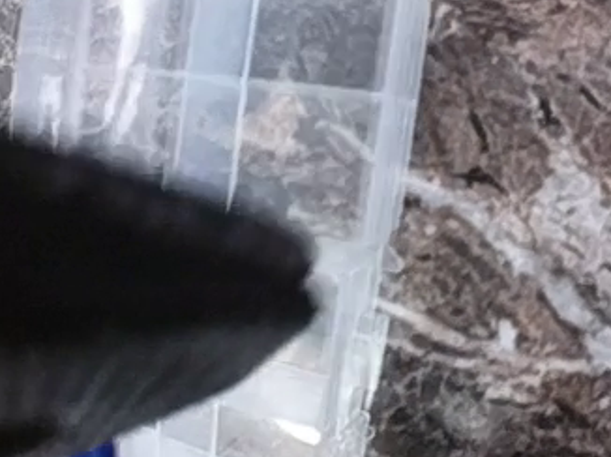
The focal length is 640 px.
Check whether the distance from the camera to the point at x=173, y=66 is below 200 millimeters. Yes
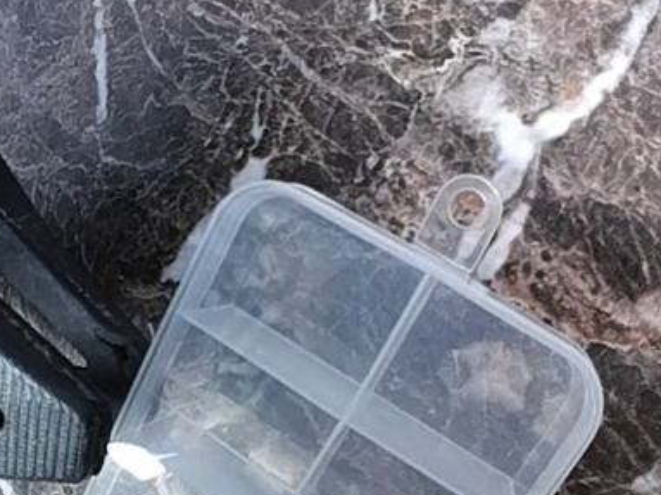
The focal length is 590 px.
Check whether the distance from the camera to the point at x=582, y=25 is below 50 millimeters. No
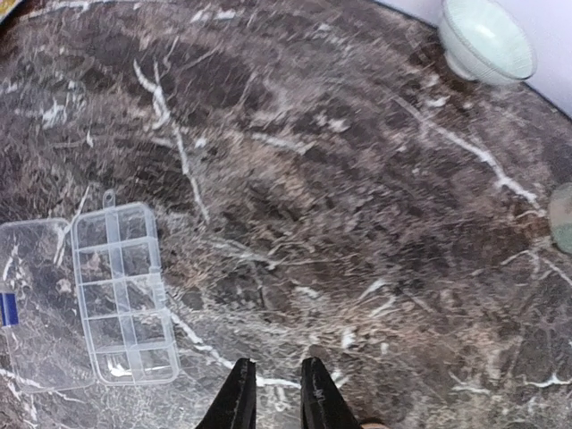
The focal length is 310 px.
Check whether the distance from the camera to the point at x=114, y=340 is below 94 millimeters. No
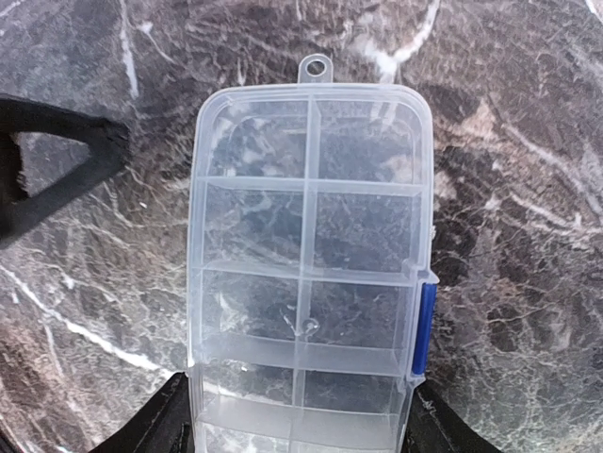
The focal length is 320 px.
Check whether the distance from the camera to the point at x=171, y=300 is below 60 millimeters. No
